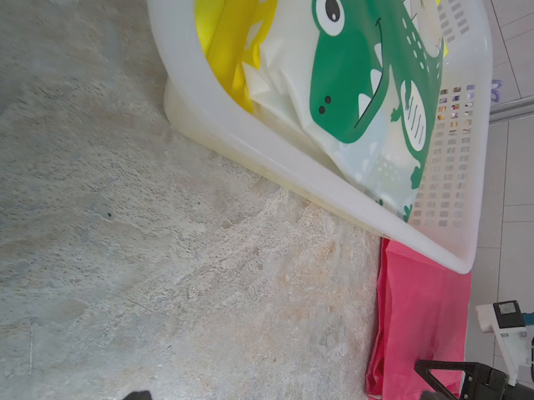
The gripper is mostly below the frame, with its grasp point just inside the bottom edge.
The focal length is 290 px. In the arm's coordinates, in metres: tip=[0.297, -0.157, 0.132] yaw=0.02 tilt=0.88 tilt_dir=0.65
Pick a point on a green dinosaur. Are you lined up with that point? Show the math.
Green dinosaur: pixel (370, 43)
Where the gripper would land if it went straight down: (156, 320)
Gap right in the image ≈ 0.104 m
Gap up in the image ≈ 0.170 m
Image right, in the arm's axes = (cos(yaw), sin(yaw)) = (cos(0.02), sin(0.02)) = (1.000, 0.020)
Image up, in the arm's axes = (-sin(yaw), cos(yaw)) = (-0.020, 1.000)
Move = gap right × image right + gap up × image up = 0.104 × (1.000, 0.020) + 0.170 × (-0.020, 1.000) = (0.101, 0.172) m
Target = tip + move = (0.297, -0.157) + (0.101, 0.172) = (0.398, 0.015) m
Distance to move = √(0.101² + 0.172²) = 0.199 m
Lined up (within 0.02 m)? 0.199 ≥ 0.02, so no
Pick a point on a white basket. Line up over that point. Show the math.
White basket: pixel (203, 113)
Where the gripper would land if it went straight down: (156, 320)
Gap right in the image ≈ -0.022 m, after correcting for the viewing angle (in raw pixels, the point is right of the landing spot)
Gap up in the image ≈ 0.087 m
Image right, in the arm's axes = (cos(yaw), sin(yaw)) = (cos(0.02), sin(0.02)) = (1.000, 0.020)
Image up, in the arm's axes = (-sin(yaw), cos(yaw)) = (-0.020, 1.000)
Move = gap right × image right + gap up × image up = -0.022 × (1.000, 0.020) + 0.087 × (-0.020, 1.000) = (-0.024, 0.087) m
Target = tip + move = (0.297, -0.157) + (-0.024, 0.087) = (0.273, -0.070) m
Distance to move = √((-0.024)² + 0.087²) = 0.090 m
Lined up before the move (within 0.02 m)? 0.090 ≥ 0.02, so no
